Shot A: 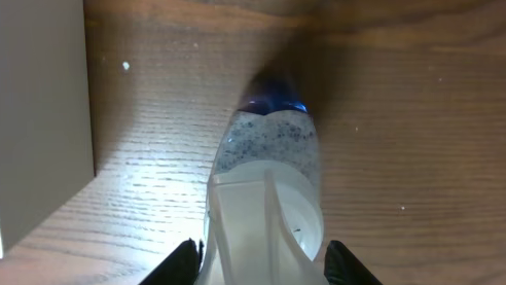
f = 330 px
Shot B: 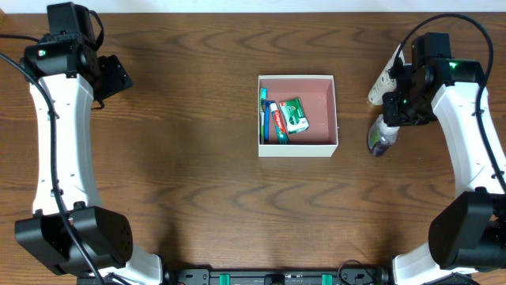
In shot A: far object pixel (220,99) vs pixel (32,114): pixel (220,99)
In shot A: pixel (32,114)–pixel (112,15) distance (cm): 8.3
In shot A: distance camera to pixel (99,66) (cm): 22.1
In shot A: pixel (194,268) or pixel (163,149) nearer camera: pixel (194,268)
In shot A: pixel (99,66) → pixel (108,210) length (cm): 10.5
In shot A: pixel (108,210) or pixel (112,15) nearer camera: pixel (112,15)
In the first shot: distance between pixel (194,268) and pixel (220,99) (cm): 15.6
